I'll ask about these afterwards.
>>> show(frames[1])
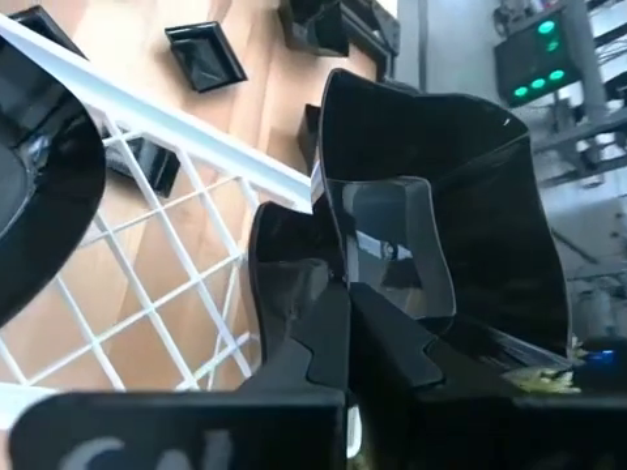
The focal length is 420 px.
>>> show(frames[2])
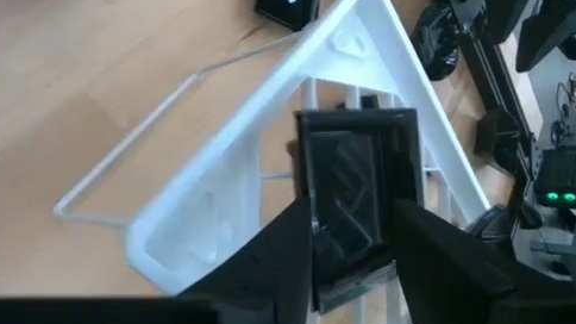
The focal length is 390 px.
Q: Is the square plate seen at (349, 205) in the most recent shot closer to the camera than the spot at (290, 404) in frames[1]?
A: No
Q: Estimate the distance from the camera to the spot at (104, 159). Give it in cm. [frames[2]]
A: ~23.0 cm
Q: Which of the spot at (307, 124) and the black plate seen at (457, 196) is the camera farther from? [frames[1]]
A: The spot at (307, 124)
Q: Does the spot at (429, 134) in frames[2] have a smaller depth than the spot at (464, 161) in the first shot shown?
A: No
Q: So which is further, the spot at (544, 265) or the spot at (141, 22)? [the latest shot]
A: The spot at (544, 265)
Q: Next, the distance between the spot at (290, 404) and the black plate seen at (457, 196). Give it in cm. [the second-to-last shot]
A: ~13.5 cm
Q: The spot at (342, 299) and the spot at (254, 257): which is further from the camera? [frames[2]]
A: The spot at (342, 299)
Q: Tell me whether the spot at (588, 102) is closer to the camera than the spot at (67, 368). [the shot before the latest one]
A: No
